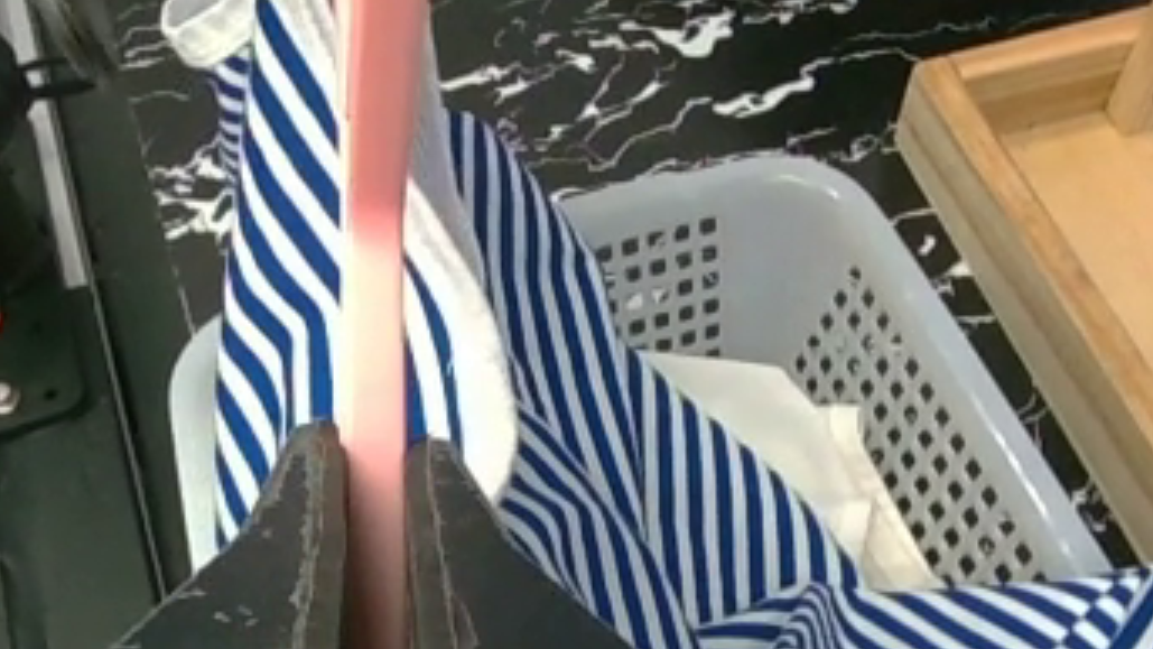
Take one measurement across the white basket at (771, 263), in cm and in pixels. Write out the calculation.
True span ≈ 18.5 cm
Edges: (638, 183), (1077, 516)
Span in the image = √((1077 − 638)² + (516 − 183)²) = 551 px
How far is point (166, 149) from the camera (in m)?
0.678
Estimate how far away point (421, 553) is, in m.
0.109
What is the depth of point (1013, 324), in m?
0.550
